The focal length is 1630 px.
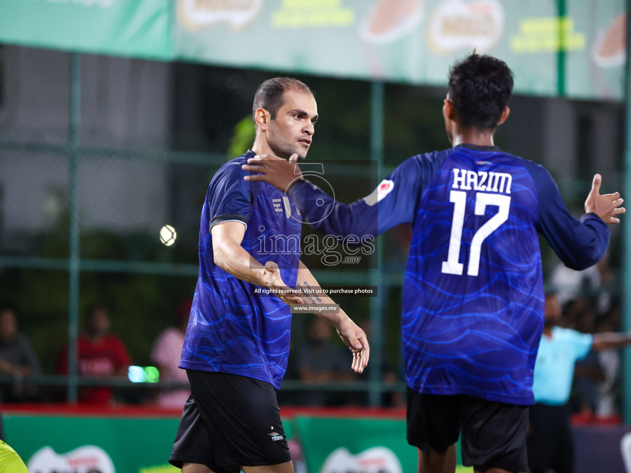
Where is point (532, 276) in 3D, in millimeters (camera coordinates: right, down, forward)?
(887, 165, 6657)

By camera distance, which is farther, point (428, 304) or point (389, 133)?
point (389, 133)

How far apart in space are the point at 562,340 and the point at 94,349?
502cm

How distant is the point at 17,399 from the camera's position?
16.4 metres

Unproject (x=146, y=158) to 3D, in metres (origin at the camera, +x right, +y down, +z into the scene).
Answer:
(-1.92, -0.89, 18.54)

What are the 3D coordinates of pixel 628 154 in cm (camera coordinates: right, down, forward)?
(336, -88, 1750)

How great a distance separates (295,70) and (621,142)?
28.9 m

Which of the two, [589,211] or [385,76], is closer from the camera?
[589,211]

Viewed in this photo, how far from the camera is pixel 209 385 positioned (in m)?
6.63

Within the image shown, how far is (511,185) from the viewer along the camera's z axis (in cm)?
661

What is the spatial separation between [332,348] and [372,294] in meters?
1.13

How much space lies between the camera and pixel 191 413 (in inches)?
272

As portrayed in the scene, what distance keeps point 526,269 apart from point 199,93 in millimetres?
31028

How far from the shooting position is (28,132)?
30.0 metres

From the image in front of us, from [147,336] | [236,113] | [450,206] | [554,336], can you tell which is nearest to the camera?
[450,206]

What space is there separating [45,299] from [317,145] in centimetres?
858

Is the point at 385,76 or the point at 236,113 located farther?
the point at 236,113

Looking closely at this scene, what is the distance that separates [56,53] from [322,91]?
7.09 meters

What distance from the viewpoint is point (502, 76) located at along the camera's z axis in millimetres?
6771

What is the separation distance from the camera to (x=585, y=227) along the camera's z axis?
6.78 metres

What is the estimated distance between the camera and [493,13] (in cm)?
1824

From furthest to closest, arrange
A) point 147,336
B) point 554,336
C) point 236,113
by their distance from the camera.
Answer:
1. point 236,113
2. point 147,336
3. point 554,336

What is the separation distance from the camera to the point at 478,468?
6649 mm
